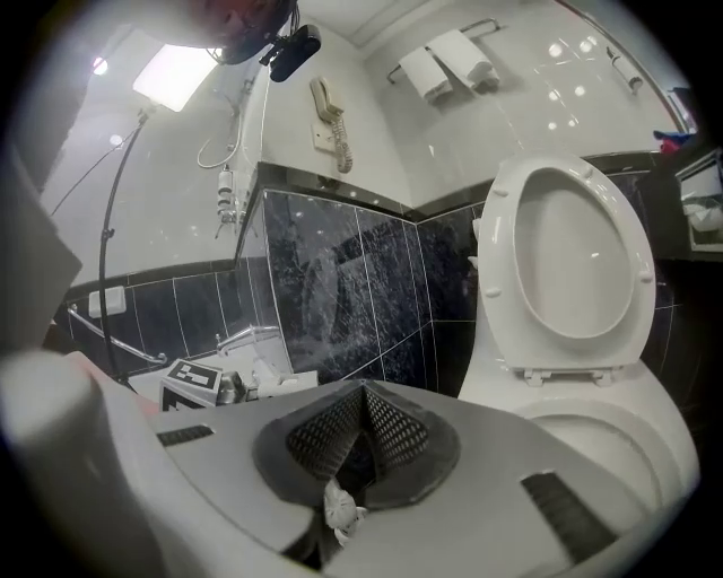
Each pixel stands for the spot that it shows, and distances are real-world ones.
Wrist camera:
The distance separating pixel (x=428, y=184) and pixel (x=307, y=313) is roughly 25.4 in.
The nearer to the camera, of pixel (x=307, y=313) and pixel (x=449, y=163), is pixel (x=307, y=313).
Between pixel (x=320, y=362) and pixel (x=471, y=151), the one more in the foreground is pixel (x=320, y=362).
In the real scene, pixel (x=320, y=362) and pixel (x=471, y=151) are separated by 31.3 in, point to point.
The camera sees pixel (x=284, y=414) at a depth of 2.4 in.
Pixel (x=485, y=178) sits 17.2 in from the camera.
